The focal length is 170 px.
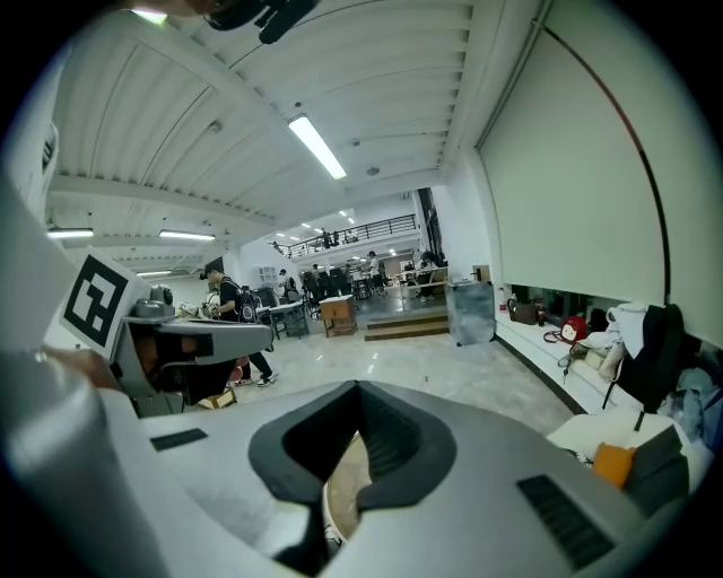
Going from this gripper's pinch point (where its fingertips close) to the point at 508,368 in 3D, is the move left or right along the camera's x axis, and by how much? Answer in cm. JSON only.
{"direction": "right", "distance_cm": 142.9}

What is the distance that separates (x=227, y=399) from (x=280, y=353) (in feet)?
4.71

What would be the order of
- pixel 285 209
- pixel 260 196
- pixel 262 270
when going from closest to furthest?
pixel 260 196
pixel 285 209
pixel 262 270

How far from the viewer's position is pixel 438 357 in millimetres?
1851

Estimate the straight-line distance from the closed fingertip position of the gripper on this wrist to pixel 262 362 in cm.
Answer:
214.1

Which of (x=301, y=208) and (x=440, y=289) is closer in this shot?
(x=301, y=208)

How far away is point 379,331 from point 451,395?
175.9cm

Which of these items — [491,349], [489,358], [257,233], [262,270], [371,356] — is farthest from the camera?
[262,270]

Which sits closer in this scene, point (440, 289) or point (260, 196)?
point (260, 196)

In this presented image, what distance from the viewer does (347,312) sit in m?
3.11

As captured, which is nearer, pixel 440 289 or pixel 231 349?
pixel 231 349

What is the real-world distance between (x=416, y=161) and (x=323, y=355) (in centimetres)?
351.6

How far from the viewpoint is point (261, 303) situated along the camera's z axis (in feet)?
13.31

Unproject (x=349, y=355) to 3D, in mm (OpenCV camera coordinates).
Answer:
(-178, 872, 2392)

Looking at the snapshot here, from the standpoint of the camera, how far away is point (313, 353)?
2621 millimetres

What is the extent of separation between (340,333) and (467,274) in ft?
8.60

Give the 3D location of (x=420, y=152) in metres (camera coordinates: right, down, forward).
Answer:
(0.916, -2.217, 2.122)

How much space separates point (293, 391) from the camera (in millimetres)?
1646

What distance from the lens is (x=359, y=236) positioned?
4.77 m

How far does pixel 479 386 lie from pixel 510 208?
1827 millimetres

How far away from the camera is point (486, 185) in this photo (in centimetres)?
163.3

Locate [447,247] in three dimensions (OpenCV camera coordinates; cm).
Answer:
(188.8, -104.0, 344.0)

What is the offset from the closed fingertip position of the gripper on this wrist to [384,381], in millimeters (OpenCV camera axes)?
(239, 826, 1518)

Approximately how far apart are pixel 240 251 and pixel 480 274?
5.38 m

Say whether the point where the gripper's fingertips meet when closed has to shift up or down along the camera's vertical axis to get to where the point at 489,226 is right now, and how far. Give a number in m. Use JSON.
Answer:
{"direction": "up", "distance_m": 0.892}

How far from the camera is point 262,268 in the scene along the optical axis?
4482 millimetres

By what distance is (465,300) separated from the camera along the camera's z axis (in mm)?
1884
